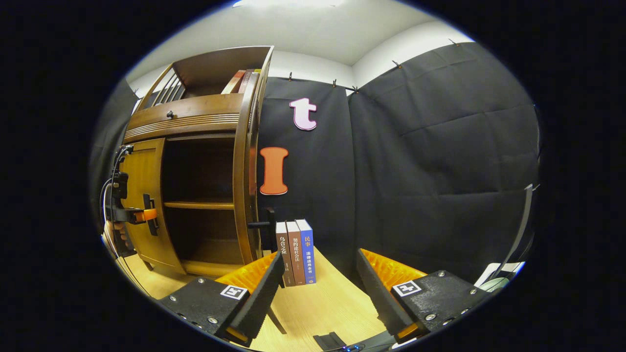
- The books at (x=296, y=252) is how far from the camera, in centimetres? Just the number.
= 52.5
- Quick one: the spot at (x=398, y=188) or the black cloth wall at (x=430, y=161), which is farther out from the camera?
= spot at (x=398, y=188)
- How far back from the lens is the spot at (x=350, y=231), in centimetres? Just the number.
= 113.1
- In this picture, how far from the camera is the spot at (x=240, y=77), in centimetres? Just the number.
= 57.1
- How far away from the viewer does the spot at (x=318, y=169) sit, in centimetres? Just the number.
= 110.7
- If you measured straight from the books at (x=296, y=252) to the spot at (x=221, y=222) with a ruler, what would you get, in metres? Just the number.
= 0.517
